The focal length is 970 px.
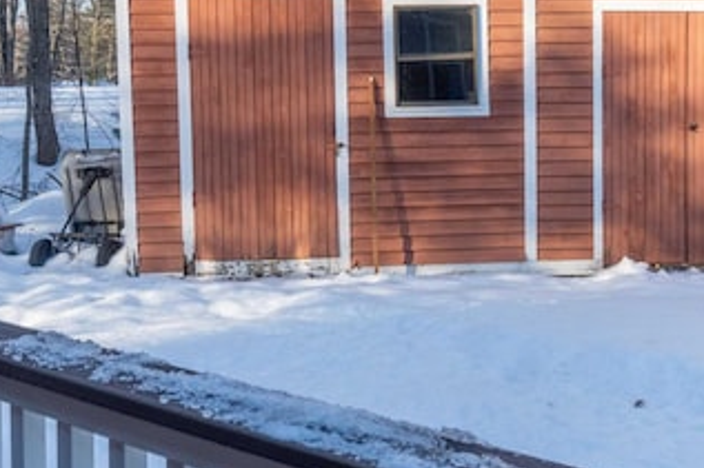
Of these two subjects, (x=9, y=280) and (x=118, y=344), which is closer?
(x=118, y=344)

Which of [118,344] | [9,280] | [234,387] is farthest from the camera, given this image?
[9,280]

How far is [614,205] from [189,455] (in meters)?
7.45

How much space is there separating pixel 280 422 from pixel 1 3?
87.7 feet

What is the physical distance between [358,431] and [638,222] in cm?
756

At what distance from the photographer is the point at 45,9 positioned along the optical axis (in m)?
17.3

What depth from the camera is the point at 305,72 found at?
26.9 ft

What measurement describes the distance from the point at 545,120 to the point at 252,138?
97.4 inches

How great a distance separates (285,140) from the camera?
8.28m

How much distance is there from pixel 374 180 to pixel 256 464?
717cm

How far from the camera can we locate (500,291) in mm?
7630

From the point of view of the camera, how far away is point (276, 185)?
8335 mm

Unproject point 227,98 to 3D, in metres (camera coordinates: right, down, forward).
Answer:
(-1.02, -1.13, 8.25)

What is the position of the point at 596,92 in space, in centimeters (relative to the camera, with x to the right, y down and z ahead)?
(209, -122, 813)

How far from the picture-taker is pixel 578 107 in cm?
815

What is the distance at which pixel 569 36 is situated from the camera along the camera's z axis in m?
8.08

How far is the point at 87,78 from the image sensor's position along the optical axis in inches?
1268

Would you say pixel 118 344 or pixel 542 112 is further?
pixel 542 112

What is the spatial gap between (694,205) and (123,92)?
490 centimetres

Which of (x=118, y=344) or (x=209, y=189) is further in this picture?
(x=209, y=189)

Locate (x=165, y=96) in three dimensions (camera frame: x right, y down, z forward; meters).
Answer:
(-1.52, -1.14, 8.24)

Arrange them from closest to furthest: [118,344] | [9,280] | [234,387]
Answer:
[234,387] < [118,344] < [9,280]

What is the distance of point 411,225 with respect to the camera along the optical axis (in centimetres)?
835
